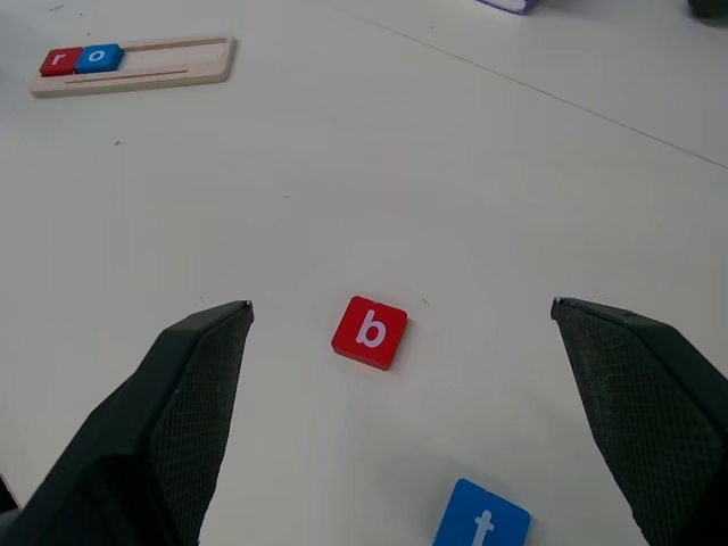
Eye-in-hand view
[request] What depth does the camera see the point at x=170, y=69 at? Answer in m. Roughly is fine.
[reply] 0.37
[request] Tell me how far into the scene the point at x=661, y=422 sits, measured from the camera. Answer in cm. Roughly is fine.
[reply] 7
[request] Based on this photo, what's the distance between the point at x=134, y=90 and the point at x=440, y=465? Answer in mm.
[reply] 368
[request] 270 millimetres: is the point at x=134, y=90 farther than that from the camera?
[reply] Yes.
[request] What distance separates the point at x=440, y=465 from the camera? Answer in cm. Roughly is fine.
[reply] 19
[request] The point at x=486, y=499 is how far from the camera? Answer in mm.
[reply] 165
